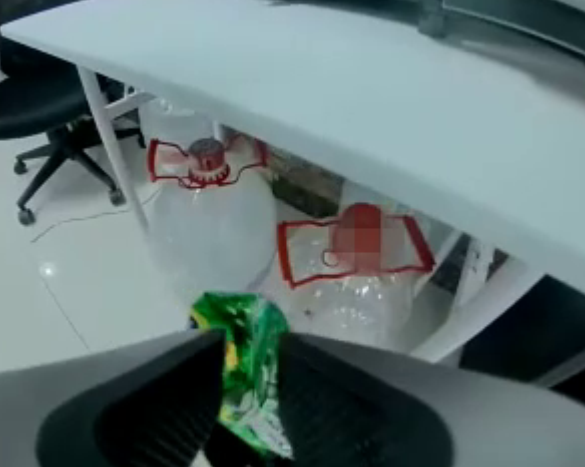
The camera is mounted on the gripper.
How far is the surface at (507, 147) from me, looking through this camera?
12.0 centimeters
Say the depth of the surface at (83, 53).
17.5 centimeters
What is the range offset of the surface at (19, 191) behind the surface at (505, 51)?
80.5 centimeters
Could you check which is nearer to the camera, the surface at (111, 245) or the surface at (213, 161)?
The surface at (213, 161)
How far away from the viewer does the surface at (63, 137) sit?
95.4 centimeters
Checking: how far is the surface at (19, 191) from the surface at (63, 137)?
37.8 centimeters
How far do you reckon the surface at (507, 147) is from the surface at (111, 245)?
108.3 centimeters
